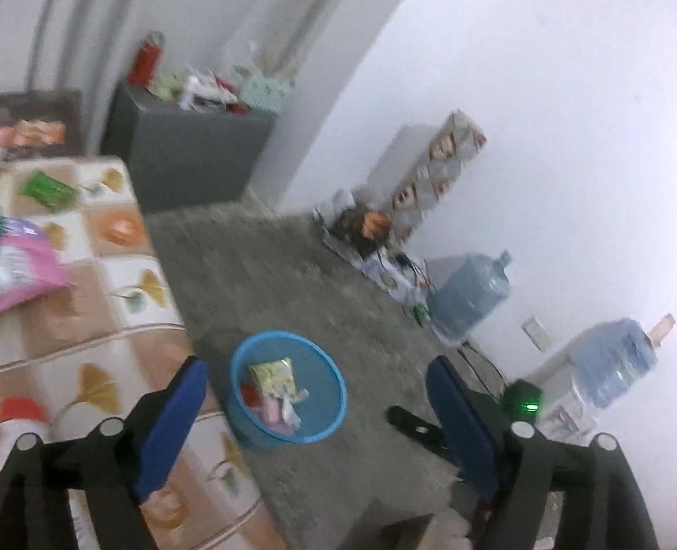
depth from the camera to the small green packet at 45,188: 27.2 cm
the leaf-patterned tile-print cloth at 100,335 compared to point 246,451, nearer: the leaf-patterned tile-print cloth at 100,335
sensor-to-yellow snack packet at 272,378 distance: 69.7 cm
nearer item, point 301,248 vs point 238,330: point 238,330
